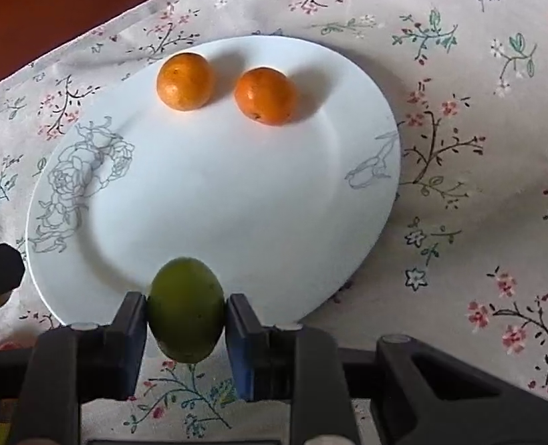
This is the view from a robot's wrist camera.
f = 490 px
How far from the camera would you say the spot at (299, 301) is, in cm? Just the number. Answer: 20
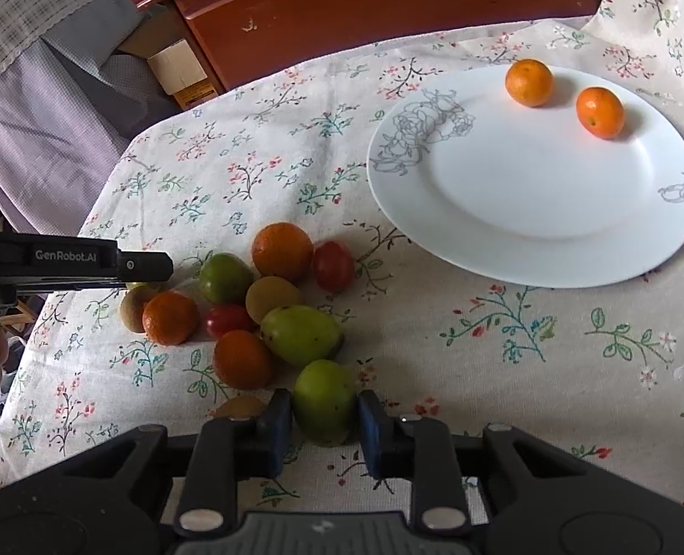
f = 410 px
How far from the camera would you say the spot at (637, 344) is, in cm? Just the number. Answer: 14
